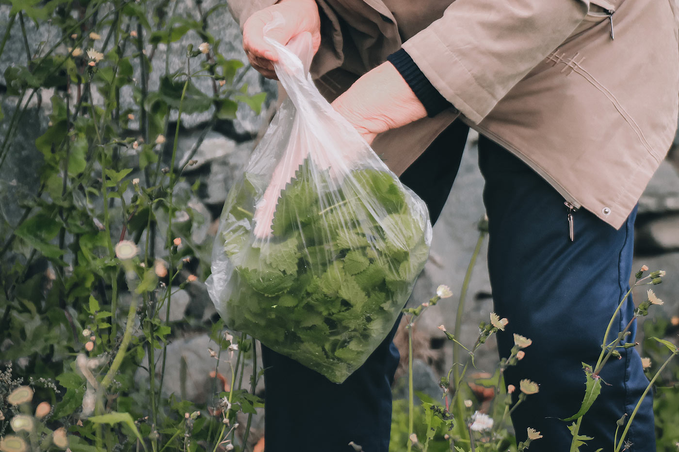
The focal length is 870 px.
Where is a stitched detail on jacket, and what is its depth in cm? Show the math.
Location: (604, 91)
Edge pixels: (554, 52), (658, 159)
Size in the image = √((658 - 554)² + (159 - 52)²) = 149 px
Real size ≈ 16.8 cm
Distance from the camera = focal length × real size / size in the image = 870 × 16.8 / 149 = 98.1 cm
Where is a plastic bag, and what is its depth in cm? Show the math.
Location: (316, 234)
Edge pixels: (305, 33), (324, 375)
Size in the image = √((324 - 305)² + (375 - 33)²) = 343 px
Real size ≈ 37.7 cm
Distance from the camera = focal length × real size / size in the image = 870 × 37.7 / 343 = 95.6 cm
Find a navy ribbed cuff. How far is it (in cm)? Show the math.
Location: (419, 83)
Edge pixels: (394, 52), (441, 111)
Size in the image = √((441 - 394)² + (111 - 52)²) = 75 px
Real size ≈ 8.1 cm
Distance from the camera = focal length × real size / size in the image = 870 × 8.1 / 75 = 94.0 cm
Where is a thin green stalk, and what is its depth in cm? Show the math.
Location: (608, 330)
Edge pixels: (594, 372), (634, 284)
Size in the image = √((634 - 594)² + (372 - 284)²) = 97 px
Real size ≈ 10.1 cm
Distance from the camera = focal length × real size / size in the image = 870 × 10.1 / 97 = 90.6 cm
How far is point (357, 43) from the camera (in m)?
1.113
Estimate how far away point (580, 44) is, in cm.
97.7
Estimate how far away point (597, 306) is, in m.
0.988
